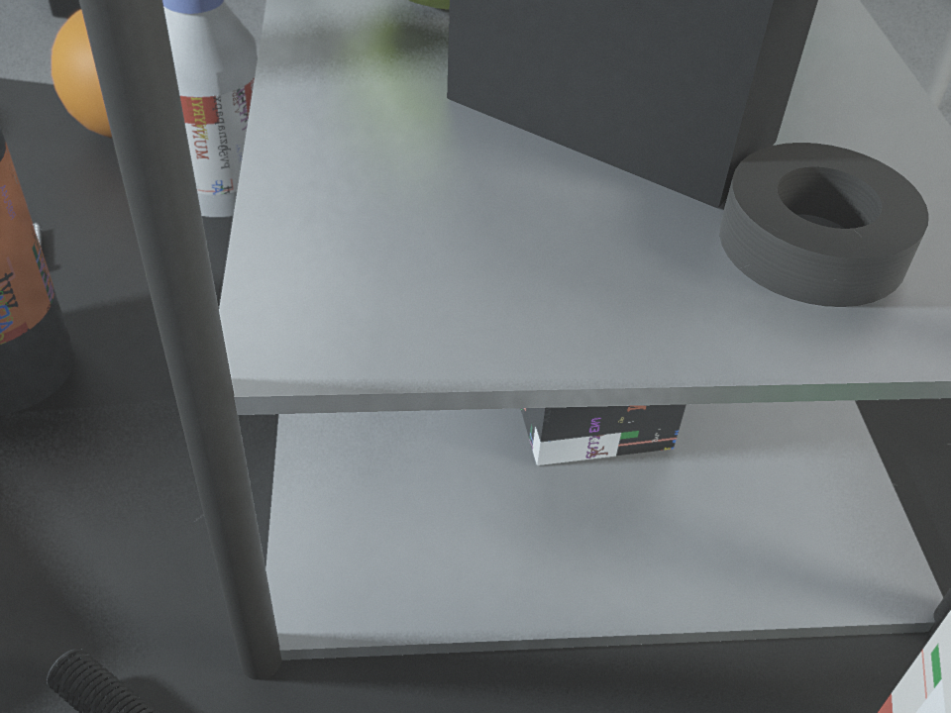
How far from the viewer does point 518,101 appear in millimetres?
362

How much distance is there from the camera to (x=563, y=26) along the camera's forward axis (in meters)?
0.33

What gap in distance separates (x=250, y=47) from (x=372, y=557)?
0.880 ft

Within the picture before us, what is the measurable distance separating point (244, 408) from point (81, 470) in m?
0.19

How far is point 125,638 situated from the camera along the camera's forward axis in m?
0.38

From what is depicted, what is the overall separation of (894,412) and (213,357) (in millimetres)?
342

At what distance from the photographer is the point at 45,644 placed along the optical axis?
14.70 inches

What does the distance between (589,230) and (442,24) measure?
5.66 inches

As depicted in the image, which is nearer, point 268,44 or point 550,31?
point 550,31

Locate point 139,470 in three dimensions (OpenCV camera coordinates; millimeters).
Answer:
(-142, 48, 431)

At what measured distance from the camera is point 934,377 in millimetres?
289

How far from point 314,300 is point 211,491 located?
0.06 metres

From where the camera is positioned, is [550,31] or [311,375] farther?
[550,31]

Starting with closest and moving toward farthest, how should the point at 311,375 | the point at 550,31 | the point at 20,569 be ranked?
the point at 311,375
the point at 550,31
the point at 20,569

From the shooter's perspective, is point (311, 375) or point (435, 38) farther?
point (435, 38)

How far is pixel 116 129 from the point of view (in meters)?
0.21

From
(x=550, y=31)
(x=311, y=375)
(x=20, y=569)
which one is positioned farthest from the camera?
(x=20, y=569)

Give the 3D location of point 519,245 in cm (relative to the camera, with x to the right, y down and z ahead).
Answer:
(1.4, -3.5, 32.3)

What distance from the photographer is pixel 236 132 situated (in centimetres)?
52.3

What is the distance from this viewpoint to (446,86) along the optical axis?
388mm

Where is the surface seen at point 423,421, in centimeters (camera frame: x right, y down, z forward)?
(-2.3, 2.9, 44.8)

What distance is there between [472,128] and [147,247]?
17.0 cm

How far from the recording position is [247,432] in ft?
1.47
